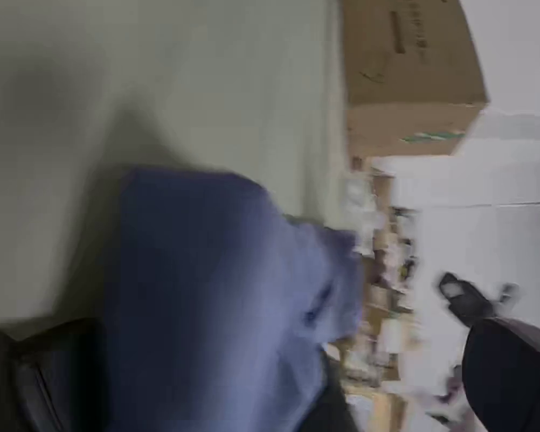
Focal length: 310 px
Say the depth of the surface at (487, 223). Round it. Approx. 2.78 m
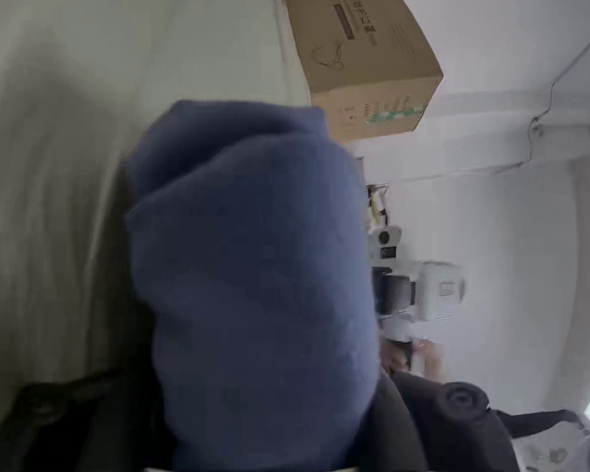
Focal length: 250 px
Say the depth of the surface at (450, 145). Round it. Approx. 2.21 m
